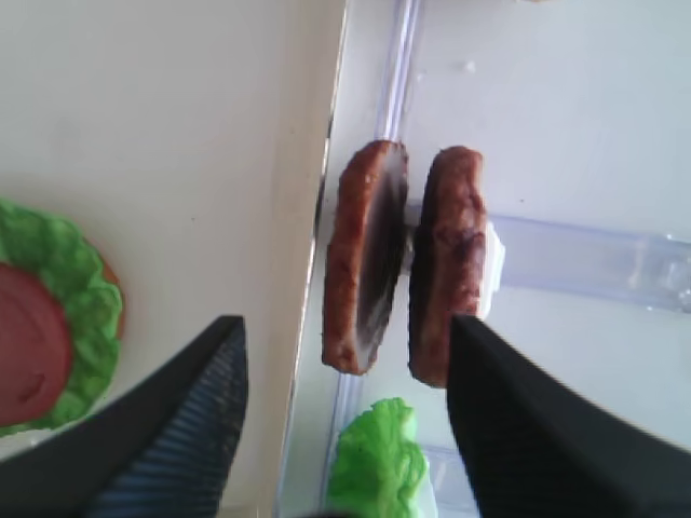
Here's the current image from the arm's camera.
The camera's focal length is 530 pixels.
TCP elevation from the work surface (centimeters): 13.6
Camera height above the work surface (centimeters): 25.1
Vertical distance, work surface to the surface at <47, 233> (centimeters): 1.9
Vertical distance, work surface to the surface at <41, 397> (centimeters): 2.7
